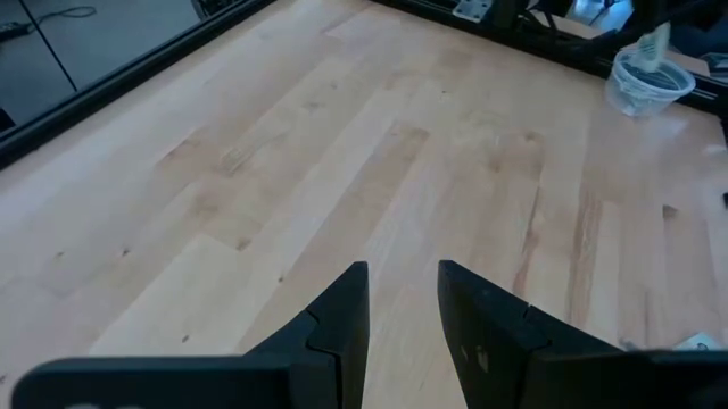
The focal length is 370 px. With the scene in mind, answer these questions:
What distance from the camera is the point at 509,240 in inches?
14.47

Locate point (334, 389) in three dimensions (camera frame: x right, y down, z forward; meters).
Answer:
(-0.005, 0.027, 0.055)

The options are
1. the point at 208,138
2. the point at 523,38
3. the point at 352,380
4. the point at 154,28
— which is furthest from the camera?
the point at 154,28

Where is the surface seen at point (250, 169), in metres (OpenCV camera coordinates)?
(-0.123, -0.041, 0.389)

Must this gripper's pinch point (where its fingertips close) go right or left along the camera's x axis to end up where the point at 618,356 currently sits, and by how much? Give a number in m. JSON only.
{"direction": "right", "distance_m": 0.018}

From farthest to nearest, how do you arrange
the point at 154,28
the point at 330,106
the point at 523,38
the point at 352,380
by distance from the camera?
the point at 154,28
the point at 523,38
the point at 330,106
the point at 352,380

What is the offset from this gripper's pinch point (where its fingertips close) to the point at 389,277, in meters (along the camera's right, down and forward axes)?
(0.010, 0.043, 0.219)

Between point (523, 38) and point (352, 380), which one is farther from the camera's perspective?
point (523, 38)

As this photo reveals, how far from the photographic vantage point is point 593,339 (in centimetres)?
6.1

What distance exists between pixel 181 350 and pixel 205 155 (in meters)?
0.206

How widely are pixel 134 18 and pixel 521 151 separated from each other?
2.418m

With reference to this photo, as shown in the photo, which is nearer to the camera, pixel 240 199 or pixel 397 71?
pixel 240 199

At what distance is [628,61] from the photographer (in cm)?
53.4

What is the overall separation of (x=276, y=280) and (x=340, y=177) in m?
0.132

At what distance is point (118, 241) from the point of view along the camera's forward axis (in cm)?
32.2

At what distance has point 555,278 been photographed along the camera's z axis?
1.135 ft

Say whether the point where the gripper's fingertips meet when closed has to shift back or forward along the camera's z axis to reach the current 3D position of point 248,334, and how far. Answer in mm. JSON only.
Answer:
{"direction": "forward", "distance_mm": 176}

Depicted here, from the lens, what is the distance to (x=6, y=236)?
1.028 feet

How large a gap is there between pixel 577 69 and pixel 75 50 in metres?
2.263

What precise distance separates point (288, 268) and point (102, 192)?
0.199 metres

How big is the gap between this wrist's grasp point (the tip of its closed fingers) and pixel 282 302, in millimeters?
219

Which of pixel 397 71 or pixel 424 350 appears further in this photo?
pixel 397 71

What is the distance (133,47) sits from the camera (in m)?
1.896

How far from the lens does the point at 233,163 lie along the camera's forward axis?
0.392 m

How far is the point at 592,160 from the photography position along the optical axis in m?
0.456

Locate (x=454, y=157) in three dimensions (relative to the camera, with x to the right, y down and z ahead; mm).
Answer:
(103, -60, 434)

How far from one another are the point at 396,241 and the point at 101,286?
0.252 m
